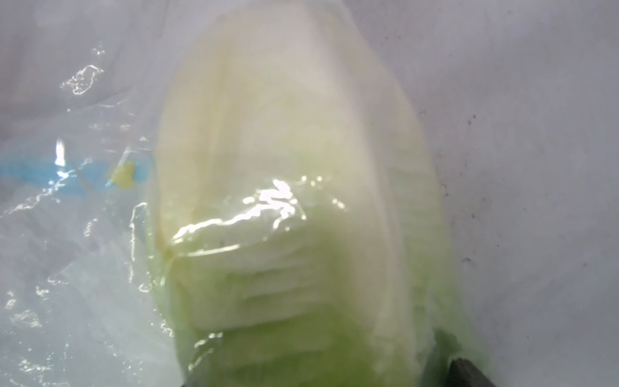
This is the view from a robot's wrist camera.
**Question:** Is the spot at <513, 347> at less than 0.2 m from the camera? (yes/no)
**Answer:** yes

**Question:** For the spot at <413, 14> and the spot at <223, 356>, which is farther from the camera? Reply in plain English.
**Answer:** Comparing the spot at <413, 14> with the spot at <223, 356>, the object at greater depth is the spot at <413, 14>.

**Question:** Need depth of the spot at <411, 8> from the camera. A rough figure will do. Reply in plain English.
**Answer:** The estimated depth of the spot at <411, 8> from the camera is 0.13 m.

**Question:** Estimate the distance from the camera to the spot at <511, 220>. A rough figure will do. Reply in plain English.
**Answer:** From where the picture was taken, the spot at <511, 220> is about 0.11 m away.

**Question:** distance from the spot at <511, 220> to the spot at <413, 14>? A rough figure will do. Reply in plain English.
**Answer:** Going straight from the spot at <511, 220> to the spot at <413, 14> covers 0.09 m.

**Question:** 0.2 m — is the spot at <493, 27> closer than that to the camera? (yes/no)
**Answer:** yes

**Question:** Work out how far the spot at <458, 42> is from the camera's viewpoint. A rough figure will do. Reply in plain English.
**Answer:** The spot at <458, 42> is at a depth of 0.12 m.

